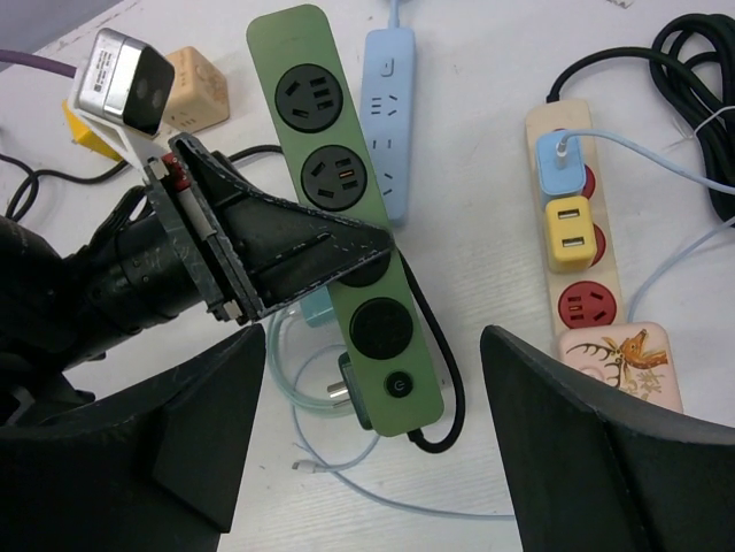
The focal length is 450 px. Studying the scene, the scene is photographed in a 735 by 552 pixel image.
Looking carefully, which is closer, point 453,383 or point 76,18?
point 453,383

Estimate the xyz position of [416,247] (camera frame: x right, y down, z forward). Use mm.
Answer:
(33, -30, 385)

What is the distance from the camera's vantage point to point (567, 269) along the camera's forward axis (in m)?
0.299

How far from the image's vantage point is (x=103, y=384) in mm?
470

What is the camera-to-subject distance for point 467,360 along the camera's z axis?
358 mm

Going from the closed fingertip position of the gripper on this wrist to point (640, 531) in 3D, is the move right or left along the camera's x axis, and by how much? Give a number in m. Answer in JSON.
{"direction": "right", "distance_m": 0.040}

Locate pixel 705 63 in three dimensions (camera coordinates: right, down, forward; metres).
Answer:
(0.245, -0.163, 0.333)

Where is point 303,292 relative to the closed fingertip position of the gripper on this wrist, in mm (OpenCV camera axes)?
(-37, -13, 90)

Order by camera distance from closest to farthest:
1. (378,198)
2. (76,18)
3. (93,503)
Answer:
1. (93,503)
2. (378,198)
3. (76,18)

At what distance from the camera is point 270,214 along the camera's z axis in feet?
0.782

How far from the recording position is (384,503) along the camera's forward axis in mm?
361

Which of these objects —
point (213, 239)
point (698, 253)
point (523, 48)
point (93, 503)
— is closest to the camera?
point (93, 503)

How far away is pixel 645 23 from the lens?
13.88 inches

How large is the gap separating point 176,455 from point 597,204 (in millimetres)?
316

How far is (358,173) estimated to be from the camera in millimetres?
252

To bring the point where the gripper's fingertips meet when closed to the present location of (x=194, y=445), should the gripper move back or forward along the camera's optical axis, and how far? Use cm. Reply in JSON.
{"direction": "back", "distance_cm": 5.5}

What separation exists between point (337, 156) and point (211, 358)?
164 millimetres

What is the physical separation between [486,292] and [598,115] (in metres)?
0.165

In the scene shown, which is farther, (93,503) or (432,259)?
(432,259)

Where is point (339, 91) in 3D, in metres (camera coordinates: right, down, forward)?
(-0.020, -0.104, 0.246)

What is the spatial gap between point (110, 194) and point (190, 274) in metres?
0.364

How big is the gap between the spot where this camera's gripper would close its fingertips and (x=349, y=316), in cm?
11.2

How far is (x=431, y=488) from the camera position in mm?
352

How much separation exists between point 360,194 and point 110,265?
0.136m

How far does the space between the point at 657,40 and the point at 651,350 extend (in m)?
0.246

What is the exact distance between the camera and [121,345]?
47.1cm

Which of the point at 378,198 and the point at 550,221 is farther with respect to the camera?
the point at 550,221
